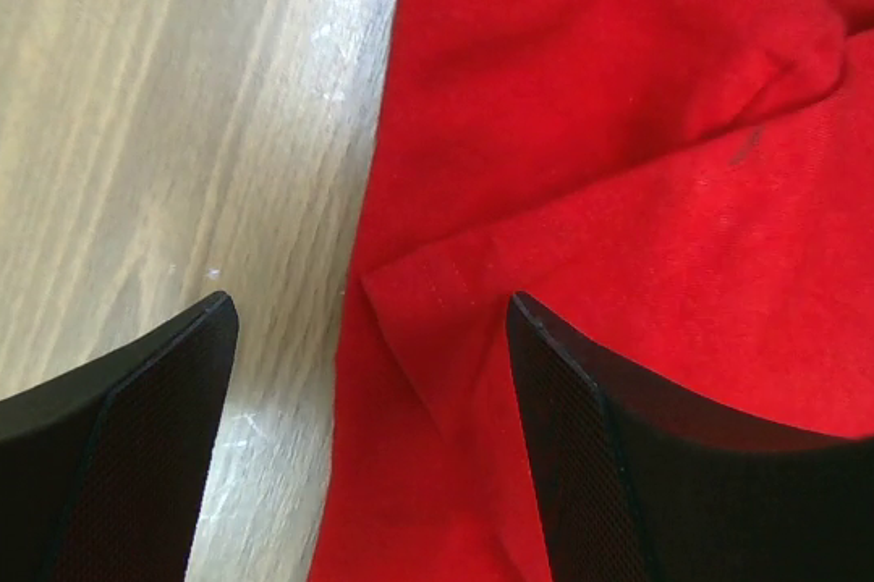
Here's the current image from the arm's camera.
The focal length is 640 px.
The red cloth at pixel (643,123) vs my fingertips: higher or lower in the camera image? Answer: The red cloth at pixel (643,123) is higher in the camera image.
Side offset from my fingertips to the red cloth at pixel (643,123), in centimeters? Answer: Estimate: 6.7 cm right.
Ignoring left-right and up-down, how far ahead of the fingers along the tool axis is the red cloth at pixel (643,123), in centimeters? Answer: Looks like 3.7 cm.
